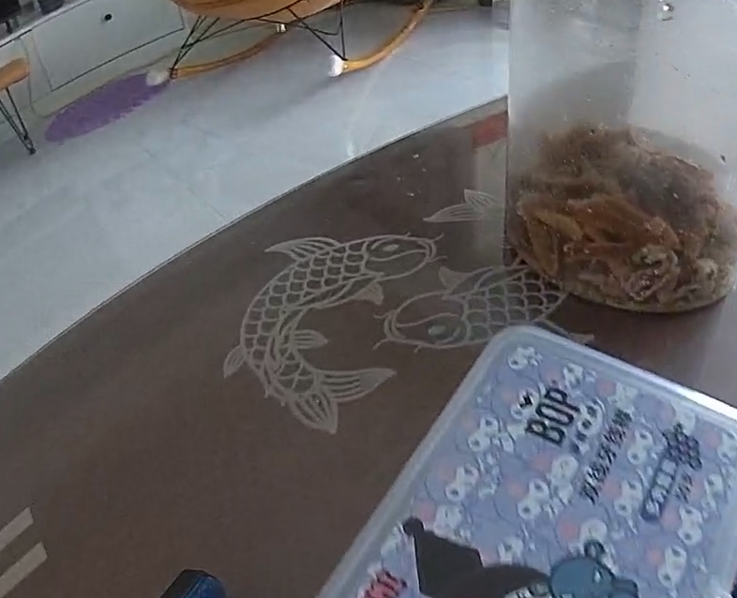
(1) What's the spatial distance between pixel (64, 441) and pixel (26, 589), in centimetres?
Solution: About 4.7 cm apart.
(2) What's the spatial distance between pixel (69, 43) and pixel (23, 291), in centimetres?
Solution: About 126.8 cm apart.
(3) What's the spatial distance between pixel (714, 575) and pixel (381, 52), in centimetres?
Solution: About 190.5 cm apart.
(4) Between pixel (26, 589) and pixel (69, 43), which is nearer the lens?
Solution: Pixel (26, 589) is the nearer one.
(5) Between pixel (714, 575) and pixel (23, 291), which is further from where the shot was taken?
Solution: Pixel (23, 291), it's more distant.
